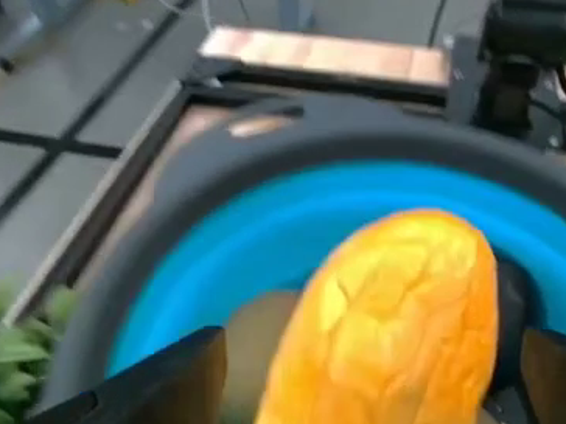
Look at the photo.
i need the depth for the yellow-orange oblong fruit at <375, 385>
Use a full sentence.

From the lens, the yellow-orange oblong fruit at <375, 385> is about 11.6 cm away.

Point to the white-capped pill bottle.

I can't see the white-capped pill bottle here.

